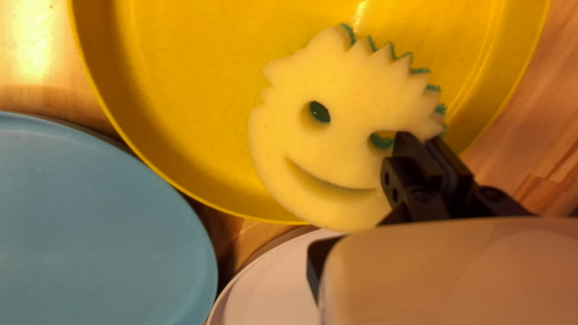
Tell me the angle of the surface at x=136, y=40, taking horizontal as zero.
About 5 deg
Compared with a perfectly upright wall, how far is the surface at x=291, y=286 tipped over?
About 89 deg
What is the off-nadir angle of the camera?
About 29 deg
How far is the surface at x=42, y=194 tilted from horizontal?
About 1 deg
